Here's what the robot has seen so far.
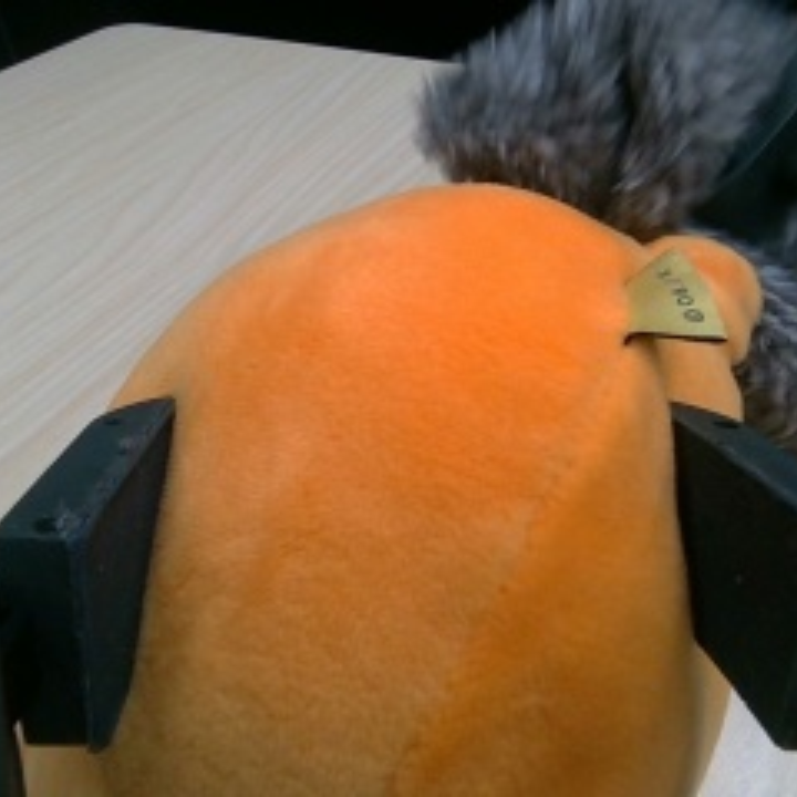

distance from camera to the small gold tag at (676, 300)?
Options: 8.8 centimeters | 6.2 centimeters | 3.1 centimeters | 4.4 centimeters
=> 8.8 centimeters
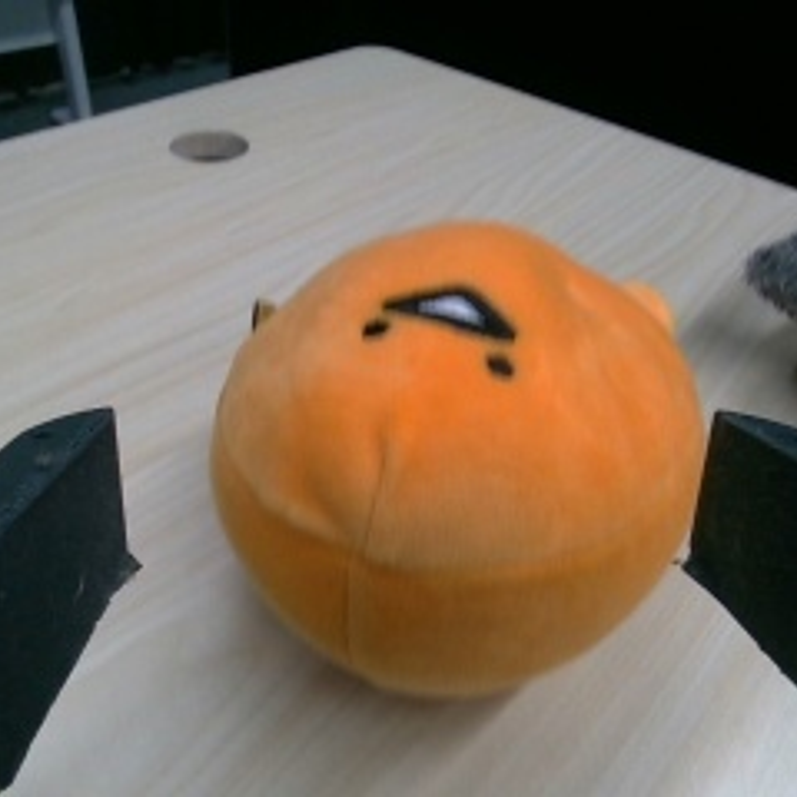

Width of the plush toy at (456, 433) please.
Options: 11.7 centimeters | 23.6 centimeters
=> 11.7 centimeters
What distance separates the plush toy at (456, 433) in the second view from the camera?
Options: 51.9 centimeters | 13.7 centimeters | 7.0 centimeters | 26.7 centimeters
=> 13.7 centimeters
